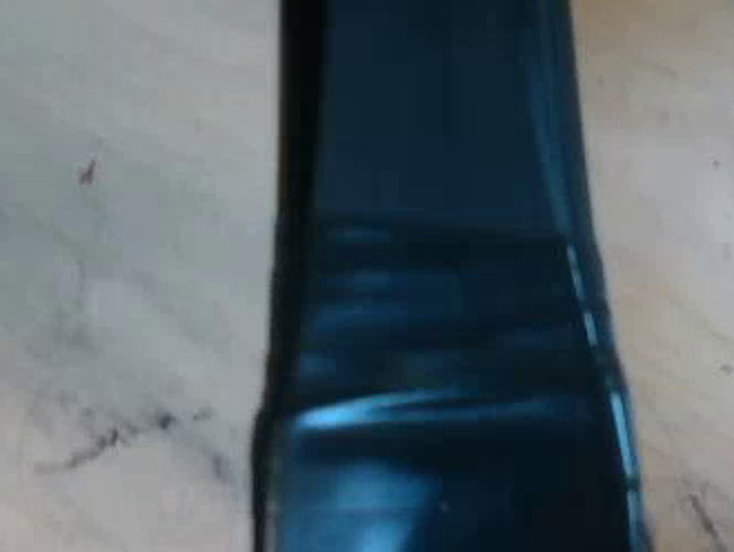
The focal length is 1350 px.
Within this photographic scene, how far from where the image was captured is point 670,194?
0.287m

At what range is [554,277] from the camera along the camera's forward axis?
0.299 feet

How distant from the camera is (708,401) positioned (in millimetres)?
273

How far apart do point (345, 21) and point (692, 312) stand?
0.643 feet

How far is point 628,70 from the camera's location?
296 mm

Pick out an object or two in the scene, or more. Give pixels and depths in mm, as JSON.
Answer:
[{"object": "black handle", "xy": [439, 261], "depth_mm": 92}]

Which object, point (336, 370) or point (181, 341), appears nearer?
point (336, 370)

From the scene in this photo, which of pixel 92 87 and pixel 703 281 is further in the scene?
pixel 92 87

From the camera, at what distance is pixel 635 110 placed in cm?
29.3

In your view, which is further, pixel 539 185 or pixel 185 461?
pixel 185 461

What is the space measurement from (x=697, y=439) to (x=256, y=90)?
12.3 cm

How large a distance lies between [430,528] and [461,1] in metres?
0.037

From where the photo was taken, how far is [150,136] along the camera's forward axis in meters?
0.308

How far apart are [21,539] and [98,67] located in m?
0.106

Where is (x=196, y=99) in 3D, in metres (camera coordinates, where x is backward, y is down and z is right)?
(-0.309, -0.039, -0.038)

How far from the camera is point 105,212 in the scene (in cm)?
30.4

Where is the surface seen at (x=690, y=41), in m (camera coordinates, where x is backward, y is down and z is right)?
(-0.296, -0.050, 0.070)

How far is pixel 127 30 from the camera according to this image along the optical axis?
316 mm
